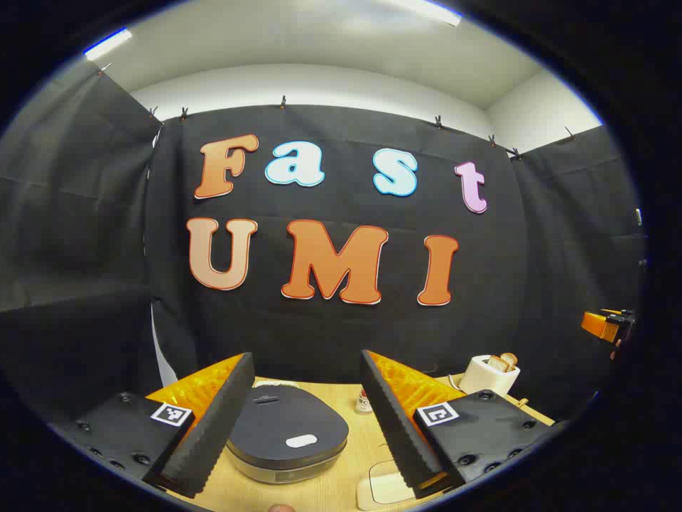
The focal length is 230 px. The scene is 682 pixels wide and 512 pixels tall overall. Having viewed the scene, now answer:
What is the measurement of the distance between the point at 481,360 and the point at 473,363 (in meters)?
0.04

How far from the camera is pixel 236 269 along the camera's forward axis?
0.76m

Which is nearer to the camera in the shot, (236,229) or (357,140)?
(236,229)

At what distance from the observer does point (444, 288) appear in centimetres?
85.6

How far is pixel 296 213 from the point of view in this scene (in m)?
0.79

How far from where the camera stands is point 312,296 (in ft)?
2.58

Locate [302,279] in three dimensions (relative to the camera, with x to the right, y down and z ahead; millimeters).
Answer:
(-134, 92, 779)

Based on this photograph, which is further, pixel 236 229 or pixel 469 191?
pixel 469 191

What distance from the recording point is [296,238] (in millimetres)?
778

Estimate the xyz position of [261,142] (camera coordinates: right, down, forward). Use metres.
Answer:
(-0.304, -0.535, 0.786)

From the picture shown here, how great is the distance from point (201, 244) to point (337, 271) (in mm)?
537

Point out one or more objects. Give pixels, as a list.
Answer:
- white button (301, 441)
- wooden table (338, 483)
- little bottle (364, 402)
- white toaster (489, 373)

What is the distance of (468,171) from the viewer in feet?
2.95

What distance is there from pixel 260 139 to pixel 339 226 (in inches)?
20.94

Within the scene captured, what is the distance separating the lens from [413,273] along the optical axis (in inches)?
33.10

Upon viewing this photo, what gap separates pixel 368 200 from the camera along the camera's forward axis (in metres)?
0.83

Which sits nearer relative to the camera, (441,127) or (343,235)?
(343,235)

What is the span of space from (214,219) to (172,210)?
0.779 ft
